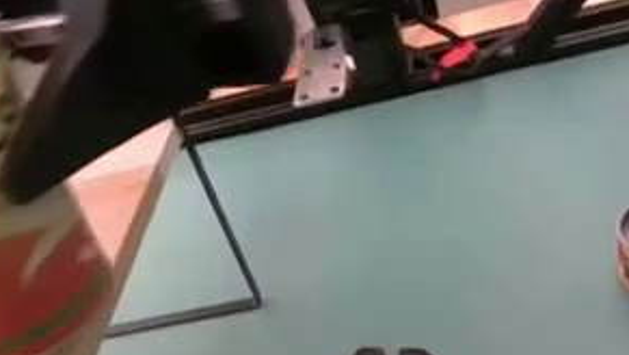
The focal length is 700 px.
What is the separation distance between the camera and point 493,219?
1.570 ft

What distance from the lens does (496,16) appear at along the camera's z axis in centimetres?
74.9

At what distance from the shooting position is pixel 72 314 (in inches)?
9.84

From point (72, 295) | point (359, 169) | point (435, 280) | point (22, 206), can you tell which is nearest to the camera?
point (22, 206)

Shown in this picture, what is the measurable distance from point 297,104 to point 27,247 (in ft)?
1.536

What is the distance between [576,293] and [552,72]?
275 millimetres

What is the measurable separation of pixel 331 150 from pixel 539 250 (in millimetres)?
231

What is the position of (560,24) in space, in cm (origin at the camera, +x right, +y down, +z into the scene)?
(21.6, -13.2, 62.6)

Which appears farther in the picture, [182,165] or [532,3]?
[532,3]

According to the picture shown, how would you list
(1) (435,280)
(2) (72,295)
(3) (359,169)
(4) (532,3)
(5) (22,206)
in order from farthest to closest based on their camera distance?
(4) (532,3), (3) (359,169), (1) (435,280), (2) (72,295), (5) (22,206)

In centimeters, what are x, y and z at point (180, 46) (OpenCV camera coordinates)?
(-4.5, -4.3, 24.2)

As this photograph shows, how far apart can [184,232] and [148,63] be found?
352 millimetres

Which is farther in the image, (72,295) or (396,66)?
(396,66)

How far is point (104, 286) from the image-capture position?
0.268m

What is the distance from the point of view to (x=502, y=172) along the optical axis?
521 mm

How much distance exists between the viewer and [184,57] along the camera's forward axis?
245mm

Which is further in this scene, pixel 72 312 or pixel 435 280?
pixel 435 280

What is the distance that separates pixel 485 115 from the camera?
59.4 centimetres

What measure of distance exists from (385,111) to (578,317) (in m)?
0.312

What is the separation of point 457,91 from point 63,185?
463 millimetres

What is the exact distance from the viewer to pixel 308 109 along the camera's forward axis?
68.3 cm

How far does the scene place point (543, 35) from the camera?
632 mm

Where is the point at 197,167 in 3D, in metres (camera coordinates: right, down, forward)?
(-0.069, -0.005, 0.422)
